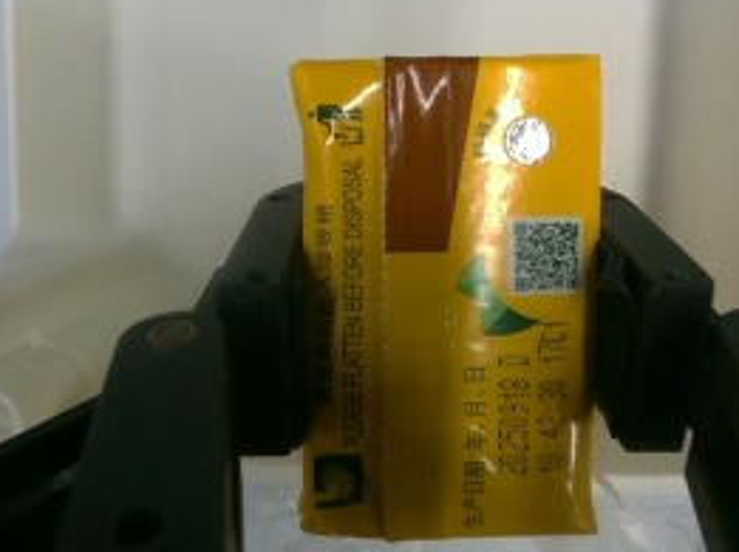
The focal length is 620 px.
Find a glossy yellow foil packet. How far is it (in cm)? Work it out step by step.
Position in the image: (451, 140)
Edges: (308, 300), (591, 295)
Span in pixels = sqrt((591 - 308)**2 + (300 - 295)**2) = 283 px
Physical span ~ 3.9 cm
Distance = focal length * physical span / span in pixels = 620 * 3.9 / 283 = 8.5 cm
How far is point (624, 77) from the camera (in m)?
0.193
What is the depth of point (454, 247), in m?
0.082
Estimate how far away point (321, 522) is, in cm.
8.5
